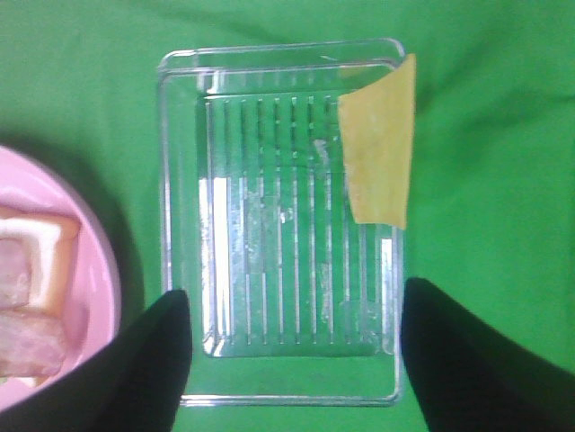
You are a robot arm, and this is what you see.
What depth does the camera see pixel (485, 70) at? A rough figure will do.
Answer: 28 centimeters
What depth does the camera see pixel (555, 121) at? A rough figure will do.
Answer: 28 centimeters
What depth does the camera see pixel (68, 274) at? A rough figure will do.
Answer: 30 centimeters
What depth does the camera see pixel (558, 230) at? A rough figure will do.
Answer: 28 centimeters
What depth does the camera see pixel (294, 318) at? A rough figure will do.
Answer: 30 centimeters
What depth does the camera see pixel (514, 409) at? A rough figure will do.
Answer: 7 centimeters
